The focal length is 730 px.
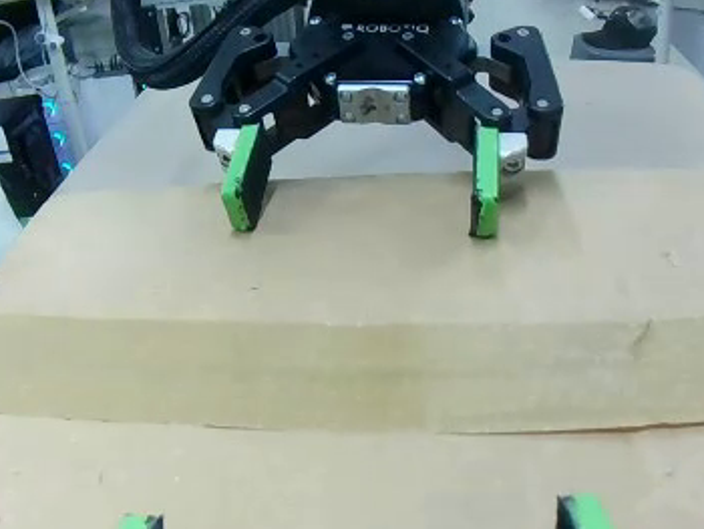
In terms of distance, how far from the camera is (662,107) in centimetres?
61.8

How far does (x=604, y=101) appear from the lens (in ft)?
2.075

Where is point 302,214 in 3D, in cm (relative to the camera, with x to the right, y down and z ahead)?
(-1.9, -2.0, 28.7)

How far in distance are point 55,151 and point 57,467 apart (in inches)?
89.65

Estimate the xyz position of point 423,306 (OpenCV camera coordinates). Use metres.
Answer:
(0.023, 0.013, 0.231)

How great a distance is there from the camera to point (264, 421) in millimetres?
174

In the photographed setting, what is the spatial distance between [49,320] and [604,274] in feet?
0.604

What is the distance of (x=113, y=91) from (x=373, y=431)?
87.44 inches

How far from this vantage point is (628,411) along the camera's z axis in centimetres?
16.9

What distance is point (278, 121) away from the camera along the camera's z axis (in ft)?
0.966

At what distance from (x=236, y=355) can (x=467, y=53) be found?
6.92 inches

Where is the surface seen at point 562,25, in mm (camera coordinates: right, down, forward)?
(1140, -1309, 3702)

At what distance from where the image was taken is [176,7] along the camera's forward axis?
1.902m

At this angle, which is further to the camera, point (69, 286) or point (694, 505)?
point (69, 286)

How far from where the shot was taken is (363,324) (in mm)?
206

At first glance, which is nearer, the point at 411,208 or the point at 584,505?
the point at 584,505

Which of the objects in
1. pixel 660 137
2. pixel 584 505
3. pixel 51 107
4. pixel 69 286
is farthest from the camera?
pixel 51 107

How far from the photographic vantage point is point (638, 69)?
2.299ft

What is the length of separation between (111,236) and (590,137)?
16.95 inches

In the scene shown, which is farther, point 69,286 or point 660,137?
point 660,137

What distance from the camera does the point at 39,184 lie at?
2.092 meters

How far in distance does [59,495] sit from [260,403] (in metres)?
0.055

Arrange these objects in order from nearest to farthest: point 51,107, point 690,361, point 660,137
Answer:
point 690,361 → point 660,137 → point 51,107
